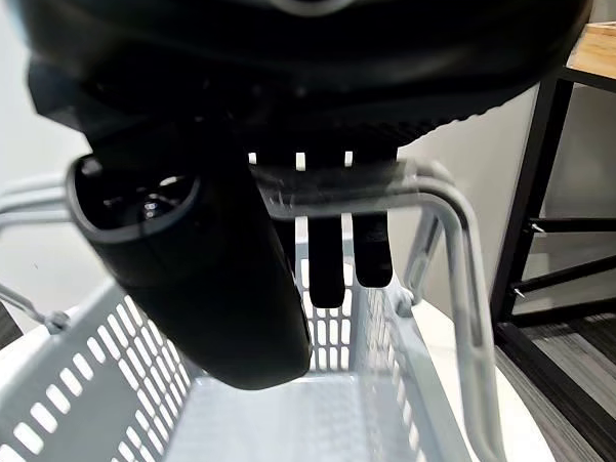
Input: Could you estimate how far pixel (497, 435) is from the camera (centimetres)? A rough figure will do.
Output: 14 centimetres.
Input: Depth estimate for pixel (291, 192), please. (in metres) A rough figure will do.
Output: 0.09 metres.
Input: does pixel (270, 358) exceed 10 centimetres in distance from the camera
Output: No.
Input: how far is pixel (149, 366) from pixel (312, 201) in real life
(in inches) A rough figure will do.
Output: 12 inches.
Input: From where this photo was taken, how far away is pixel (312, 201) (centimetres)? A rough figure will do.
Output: 10 centimetres.
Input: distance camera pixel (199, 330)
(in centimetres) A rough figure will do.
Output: 6 centimetres.
